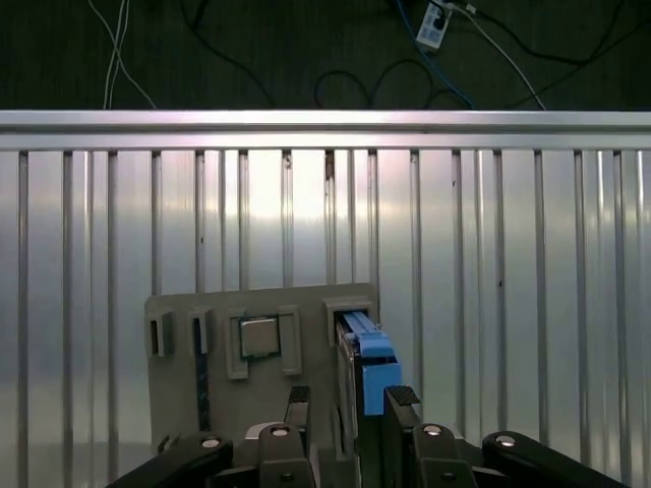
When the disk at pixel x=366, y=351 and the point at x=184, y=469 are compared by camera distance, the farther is the disk at pixel x=366, y=351.
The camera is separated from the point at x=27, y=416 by 36.0 cm.
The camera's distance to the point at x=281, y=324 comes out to 35.5 cm.
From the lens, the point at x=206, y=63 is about 120.1 cm away.
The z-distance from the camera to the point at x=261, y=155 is 37.5 cm.
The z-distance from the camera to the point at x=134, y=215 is 36.9 cm.
